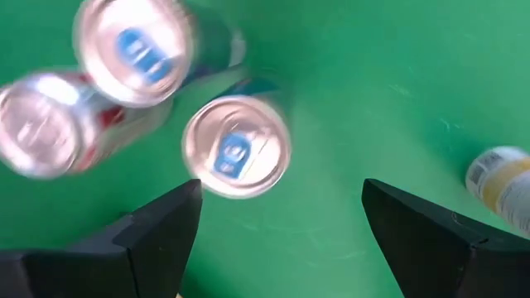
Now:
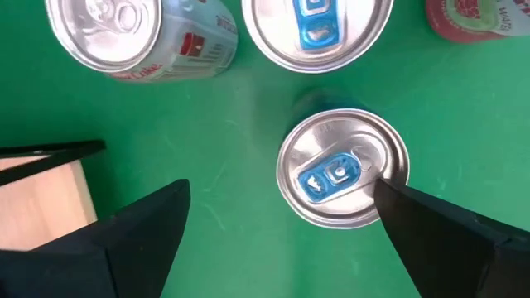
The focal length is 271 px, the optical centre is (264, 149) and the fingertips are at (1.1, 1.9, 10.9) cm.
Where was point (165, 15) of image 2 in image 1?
[73, 113]
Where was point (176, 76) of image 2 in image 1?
[121, 141]
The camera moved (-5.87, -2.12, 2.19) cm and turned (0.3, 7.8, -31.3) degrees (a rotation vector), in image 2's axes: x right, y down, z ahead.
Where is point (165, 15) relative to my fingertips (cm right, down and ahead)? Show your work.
Match in image 1: (73, 113)
Lens distortion: small
With the camera's turn undone = (73, 113) rotated by (-0.3, -7.8, 31.3) degrees = (67, -3)
Shift in x = 67 - 165 = -98 px
Pixels from centre = 67 - 264 = -197 px
Depth = (focal length × move right - pixels from centre × move ahead) / shift = (271 × (-5.87) - (-197) × 2.19) / (-98) = (-1590.77 - (-431.43)) / (-98) = -1159.34 / (-98) = 11.8 cm
Right of the camera = (x - centre x) × depth / focal length = (165 - 264) × 11.8 / 271 = -4.3 cm
Down from the camera = (y - centre y) × depth / focal length = (15 - 149) × 11.8 / 271 = -5.8 cm
From the fingertips = (right, down, depth) - fingertips = (-4.3, -5.8, 11.8) - (1.1, 1.9, 10.9) = (-5.4, -7.7, 0.9) cm
Is that point where the fingertips would close? no
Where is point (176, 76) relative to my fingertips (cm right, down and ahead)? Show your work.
Match in image 1: (121, 141)
Lens distortion: small
With the camera's turn undone = (121, 141) rotated by (-0.3, -7.8, 31.3) degrees = (99, 52)
Shift in x = 99 - 176 = -77 px
Pixels from centre = 99 - 264 = -165 px
Depth = (focal length × move right - pixels from centre × move ahead) / shift = (271 × (-5.87) - (-165) × 2.19) / (-77) = (-1590.77 - (-361.35)) / (-77) = -1229.42 / (-77) = 16.0 cm
Right of the camera = (x - centre x) × depth / focal length = (176 - 264) × 16.0 / 271 = -5.2 cm
Down from the camera = (y - centre y) × depth / focal length = (76 - 149) × 16.0 / 271 = -4.3 cm
From the fingertips = (right, down, depth) - fingertips = (-5.2, -4.3, 16.0) - (1.1, 1.9, 10.9) = (-6.3, -6.2, 5.1) cm
Is that point where the fingertips would close? no
